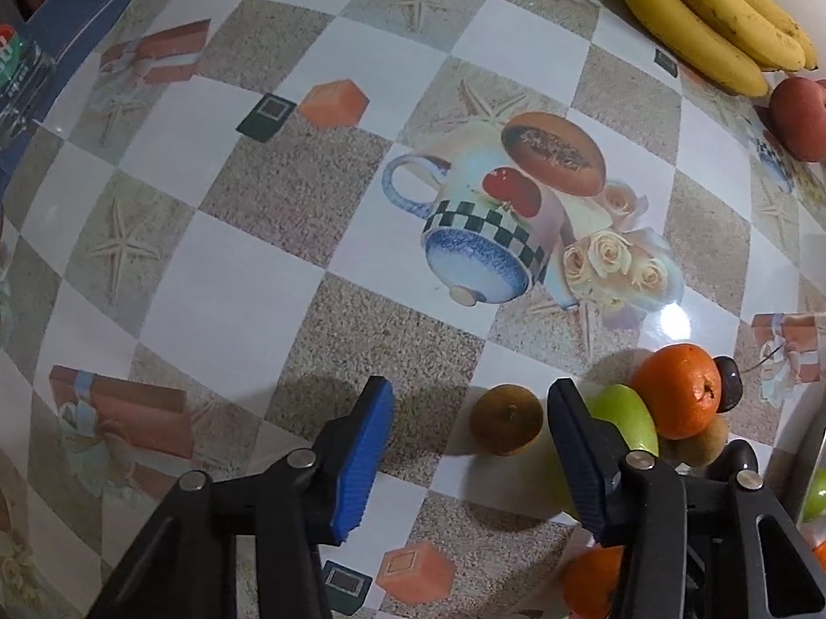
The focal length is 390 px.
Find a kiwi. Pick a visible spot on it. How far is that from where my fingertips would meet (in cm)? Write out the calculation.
Where the fingertips would meet: at (465, 384), depth ≈ 13.1 cm
Kiwi: at (507, 418), depth ≈ 12.1 cm
Forward = object depth − fingertip depth = 12.1 − 13.1 = -1.0 cm
Right of the fingertips ≈ 1.4 cm
Down from the fingertips ≈ 0.9 cm
Distance = √(forward² + right² + down²) = √((-1.0)² + 1.4² + 0.9²) = 1.9 cm
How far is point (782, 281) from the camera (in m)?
0.190
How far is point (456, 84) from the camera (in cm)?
16.7
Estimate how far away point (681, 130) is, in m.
0.191
